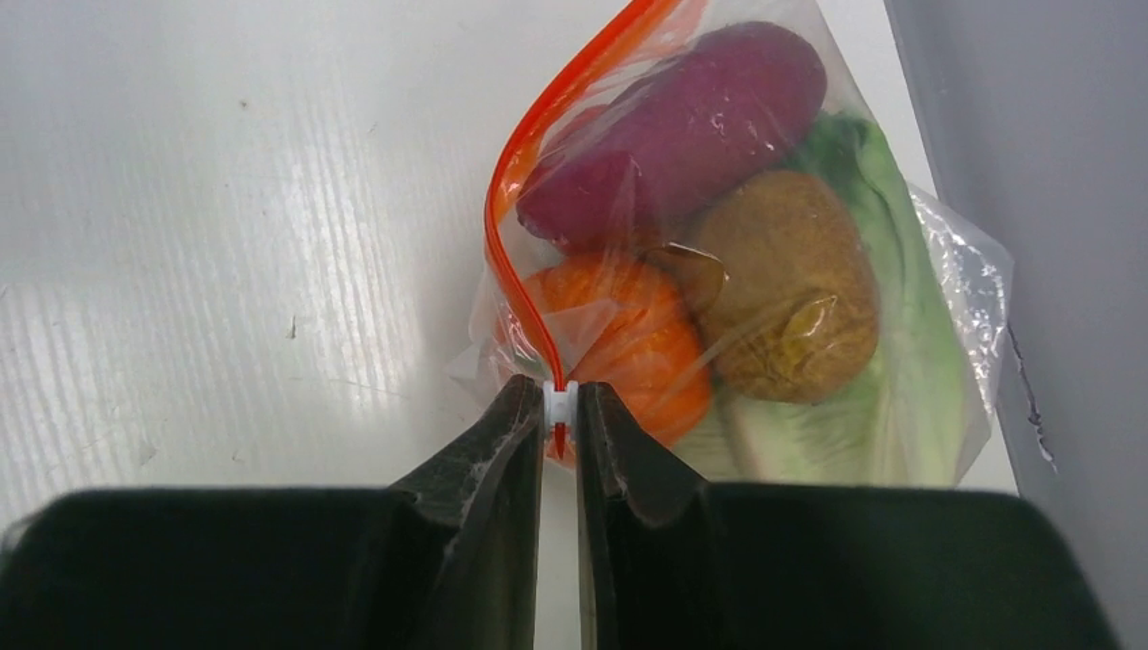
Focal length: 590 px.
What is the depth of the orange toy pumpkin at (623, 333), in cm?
16.2
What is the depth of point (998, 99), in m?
0.38
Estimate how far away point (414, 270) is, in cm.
24.1
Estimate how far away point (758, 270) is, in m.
0.15
